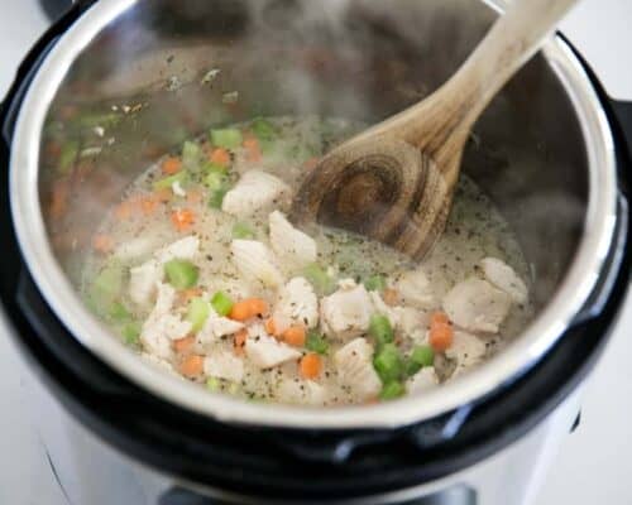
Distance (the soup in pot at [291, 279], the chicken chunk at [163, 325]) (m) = 0.067
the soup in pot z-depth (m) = 0.644
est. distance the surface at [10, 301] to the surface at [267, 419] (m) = 0.107
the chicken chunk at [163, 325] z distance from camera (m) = 0.613
